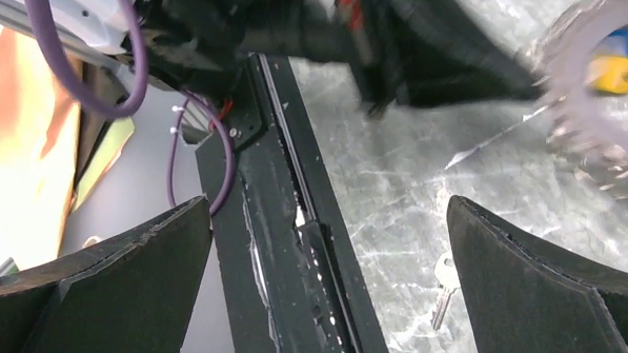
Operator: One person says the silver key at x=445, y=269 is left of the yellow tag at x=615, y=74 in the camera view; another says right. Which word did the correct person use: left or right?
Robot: left
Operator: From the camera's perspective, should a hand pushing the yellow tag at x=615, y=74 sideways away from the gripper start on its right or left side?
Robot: left
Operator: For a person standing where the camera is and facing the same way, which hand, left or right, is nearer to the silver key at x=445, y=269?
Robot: right
